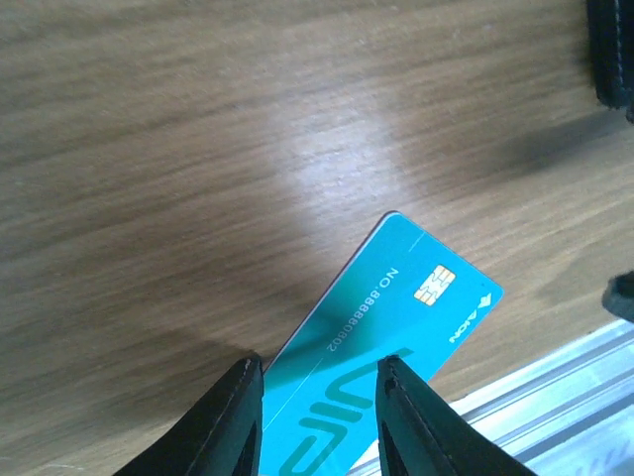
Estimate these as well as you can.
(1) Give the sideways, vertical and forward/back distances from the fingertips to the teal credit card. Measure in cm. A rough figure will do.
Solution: 2 centimeters to the right, then 1 centimeter up, then 1 centimeter forward
